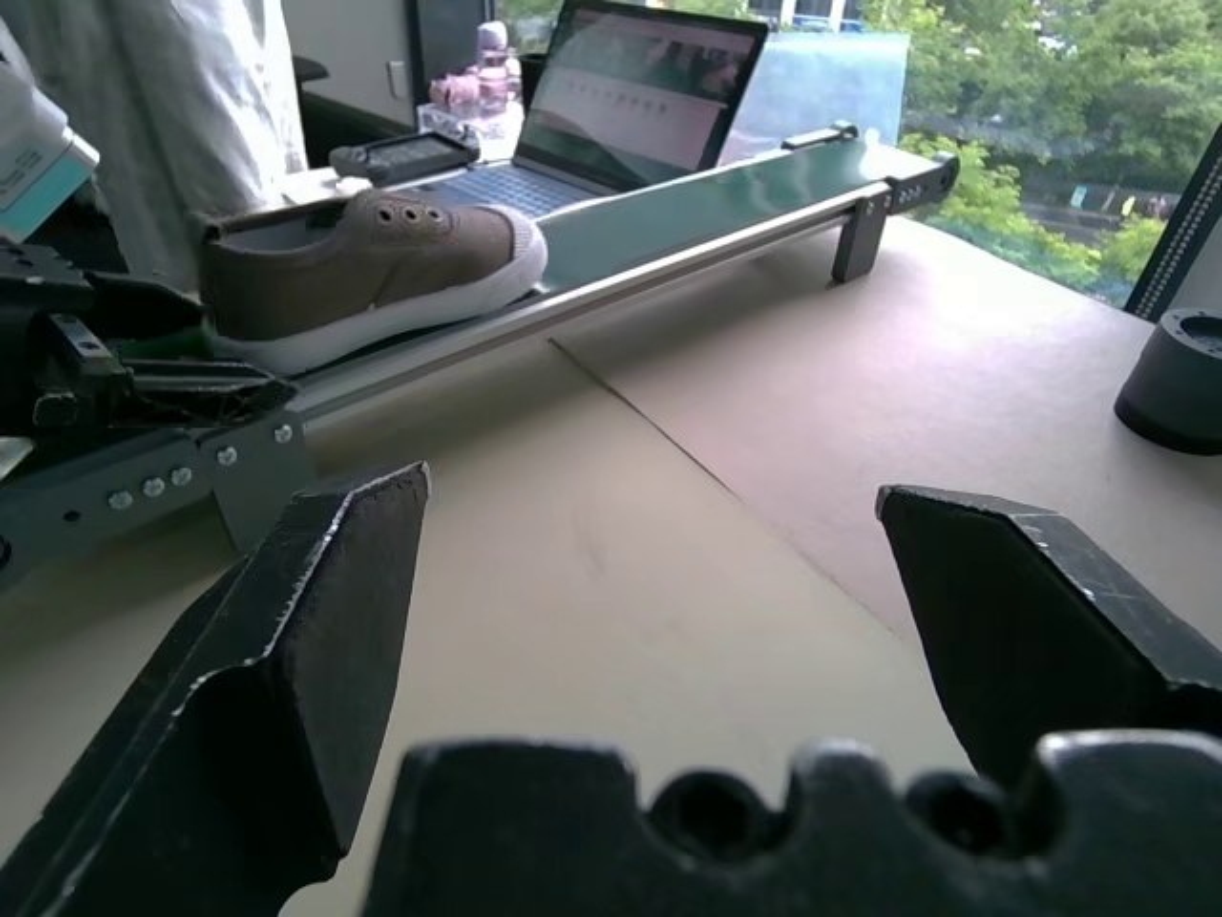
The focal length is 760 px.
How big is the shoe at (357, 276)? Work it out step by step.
Actual size ≈ 17.1 cm
Edges: (207, 309), (543, 237)
Apparent size = √((543 - 207)² + (309 - 237)²) = 344 px
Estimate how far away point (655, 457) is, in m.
0.41
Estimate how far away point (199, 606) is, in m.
0.07
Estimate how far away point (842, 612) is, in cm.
32.7
